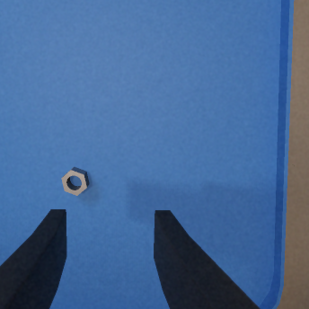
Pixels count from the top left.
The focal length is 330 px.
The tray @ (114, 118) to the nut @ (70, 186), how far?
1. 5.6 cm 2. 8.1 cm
1.
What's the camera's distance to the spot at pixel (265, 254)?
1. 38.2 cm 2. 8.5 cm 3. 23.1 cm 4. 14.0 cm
3.
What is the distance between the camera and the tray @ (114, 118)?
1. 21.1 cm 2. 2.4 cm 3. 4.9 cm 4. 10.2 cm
1.
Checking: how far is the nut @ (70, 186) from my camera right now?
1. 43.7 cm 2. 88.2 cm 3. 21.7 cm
3.
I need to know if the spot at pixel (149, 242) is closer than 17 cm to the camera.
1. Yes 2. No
2.
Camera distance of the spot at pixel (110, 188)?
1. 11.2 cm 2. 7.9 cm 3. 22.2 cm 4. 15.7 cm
3.
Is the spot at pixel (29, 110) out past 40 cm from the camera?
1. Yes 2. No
2.
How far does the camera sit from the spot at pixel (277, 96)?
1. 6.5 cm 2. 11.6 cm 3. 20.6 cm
3.
